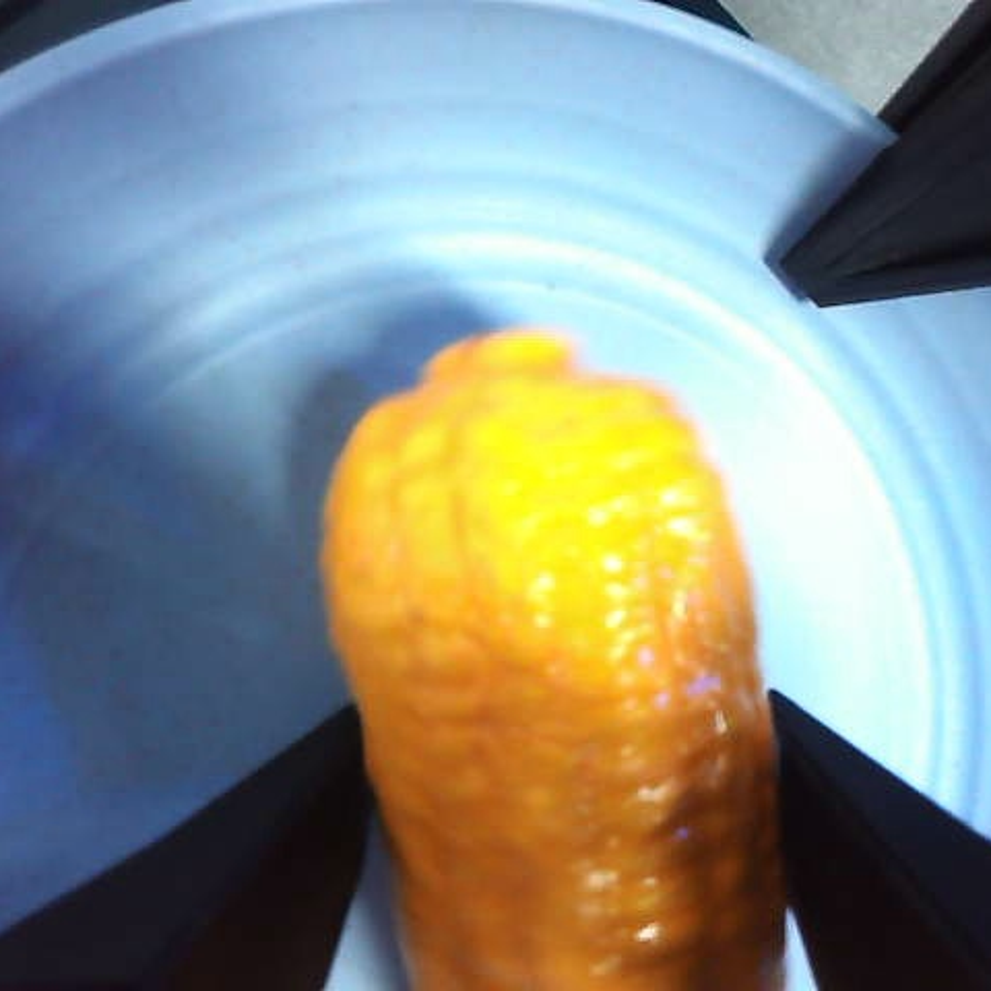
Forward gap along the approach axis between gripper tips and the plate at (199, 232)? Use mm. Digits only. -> 30
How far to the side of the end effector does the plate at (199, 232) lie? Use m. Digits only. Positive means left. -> 0.053
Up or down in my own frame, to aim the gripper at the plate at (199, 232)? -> up
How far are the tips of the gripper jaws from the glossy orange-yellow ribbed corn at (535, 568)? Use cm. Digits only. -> 3.2
